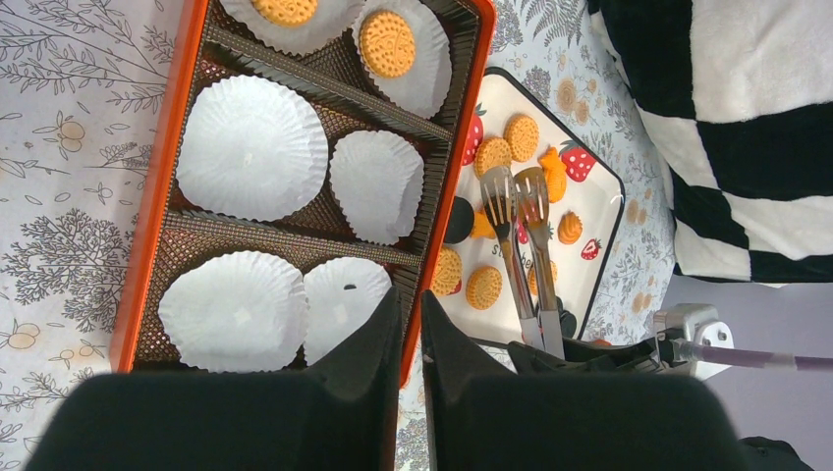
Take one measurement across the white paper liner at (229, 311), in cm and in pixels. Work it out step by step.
Physical size ≈ 9.6 cm
Edges: (158, 311), (306, 311)
Size in pixels = 306 - 158 = 148 px
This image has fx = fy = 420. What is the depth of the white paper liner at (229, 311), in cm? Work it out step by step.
Distance = focal length * physical size / size in pixels = 420 * 9.6 / 148 = 27.2 cm
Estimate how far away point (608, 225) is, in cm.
61.0
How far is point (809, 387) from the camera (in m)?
0.687
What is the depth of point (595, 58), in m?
0.528
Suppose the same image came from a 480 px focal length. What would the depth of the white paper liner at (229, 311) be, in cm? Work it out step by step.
Distance = focal length * physical size / size in pixels = 480 * 9.6 / 148 = 31.1 cm
